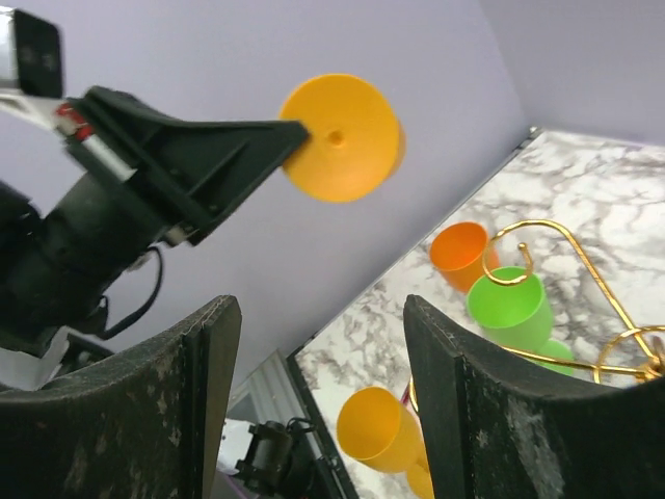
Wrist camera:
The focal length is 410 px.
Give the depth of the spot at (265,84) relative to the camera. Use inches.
25.9 inches from the camera.
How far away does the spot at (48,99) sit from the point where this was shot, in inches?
I'd estimate 8.5 inches.
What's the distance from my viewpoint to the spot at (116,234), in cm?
23.6 centimetres.
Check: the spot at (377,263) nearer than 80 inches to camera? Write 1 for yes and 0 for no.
1
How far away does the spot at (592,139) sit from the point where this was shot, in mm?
Estimated at 748 millimetres.
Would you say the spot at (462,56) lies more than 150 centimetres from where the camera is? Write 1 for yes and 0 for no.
0
